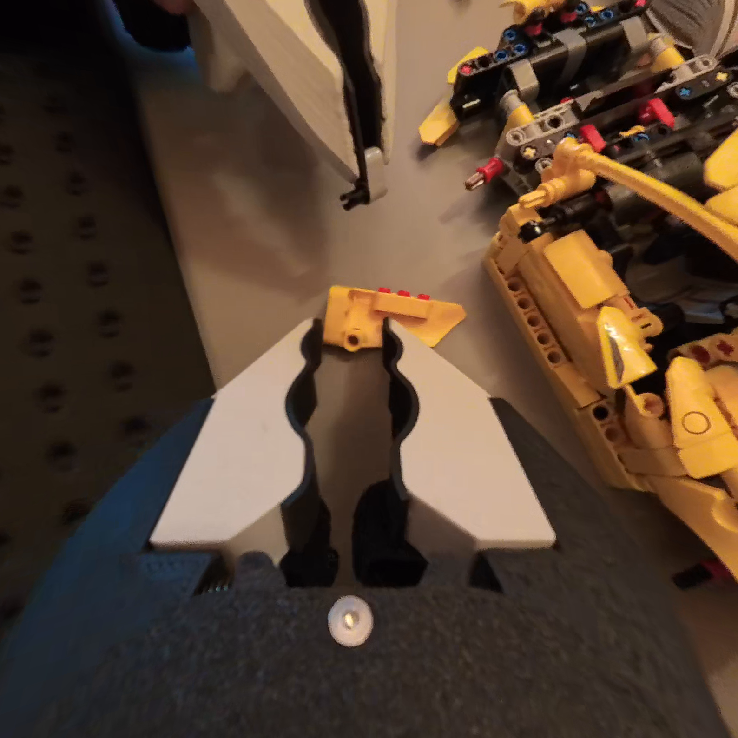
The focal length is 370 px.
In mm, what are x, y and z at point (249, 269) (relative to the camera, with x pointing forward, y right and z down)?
(162, -53, -43)

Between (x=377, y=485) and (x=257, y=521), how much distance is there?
8.3cm

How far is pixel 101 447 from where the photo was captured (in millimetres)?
126

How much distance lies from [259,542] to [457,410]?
5.3cm

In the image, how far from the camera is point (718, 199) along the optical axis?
3.67 inches

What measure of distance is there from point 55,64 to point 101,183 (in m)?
0.066

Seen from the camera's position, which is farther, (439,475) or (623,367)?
(623,367)

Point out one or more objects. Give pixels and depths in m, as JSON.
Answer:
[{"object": "dark patterned floor", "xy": [8, 254], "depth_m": 0.137}, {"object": "black pin", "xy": [353, 199], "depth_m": 0.117}, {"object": "grey table", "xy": [249, 206], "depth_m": 0.168}]

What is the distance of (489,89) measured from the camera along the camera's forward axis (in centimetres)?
16.1

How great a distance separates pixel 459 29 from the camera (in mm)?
186

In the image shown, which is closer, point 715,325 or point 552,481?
point 552,481

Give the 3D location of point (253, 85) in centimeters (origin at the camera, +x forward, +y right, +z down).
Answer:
(18.0, -5.7, -14.0)

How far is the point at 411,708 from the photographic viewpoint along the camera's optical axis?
1.69 inches

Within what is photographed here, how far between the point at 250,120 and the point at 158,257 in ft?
0.274

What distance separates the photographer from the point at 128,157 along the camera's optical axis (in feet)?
0.527

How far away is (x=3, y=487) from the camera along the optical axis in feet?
0.392

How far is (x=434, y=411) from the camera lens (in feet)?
0.298

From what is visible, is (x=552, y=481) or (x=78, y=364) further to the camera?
(x=78, y=364)
